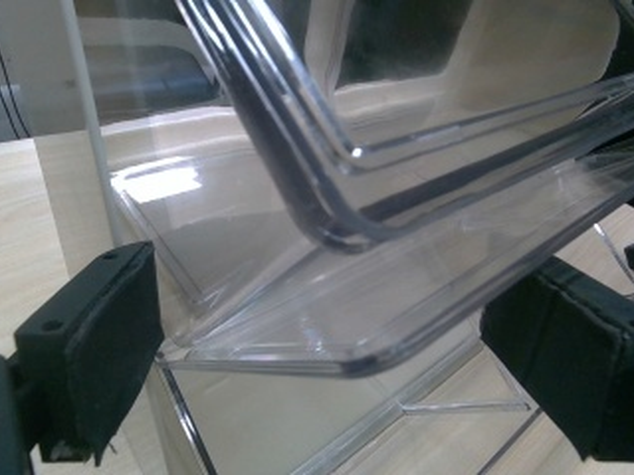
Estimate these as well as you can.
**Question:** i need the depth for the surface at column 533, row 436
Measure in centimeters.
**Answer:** About 26.3 centimeters from the camera.

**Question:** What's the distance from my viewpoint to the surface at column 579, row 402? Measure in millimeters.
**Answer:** About 78 millimeters from the camera.

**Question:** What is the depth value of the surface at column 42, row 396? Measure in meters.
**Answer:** It's roughly 0.063 meters from the lens.

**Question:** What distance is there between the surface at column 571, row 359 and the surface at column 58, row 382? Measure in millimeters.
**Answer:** My estimate is 86 millimeters.

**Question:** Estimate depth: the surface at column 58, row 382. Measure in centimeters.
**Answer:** I'd estimate 6.2 centimeters.

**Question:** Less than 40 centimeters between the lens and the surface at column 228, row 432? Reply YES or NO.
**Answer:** YES

